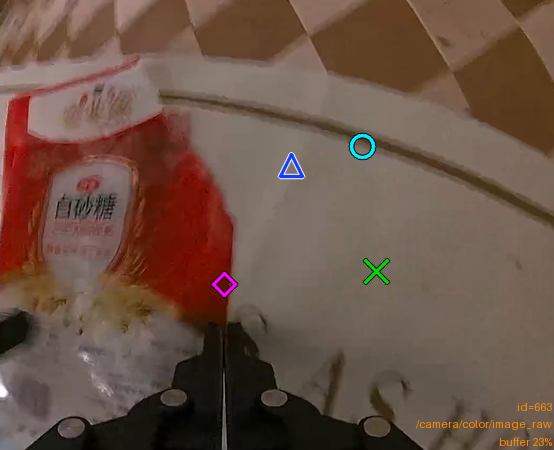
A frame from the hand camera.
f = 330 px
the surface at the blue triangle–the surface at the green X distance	2 inches
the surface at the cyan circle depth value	5 inches
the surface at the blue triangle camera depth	5 inches
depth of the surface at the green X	5 inches
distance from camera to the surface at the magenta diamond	5 inches
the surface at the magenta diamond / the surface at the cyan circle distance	3 inches
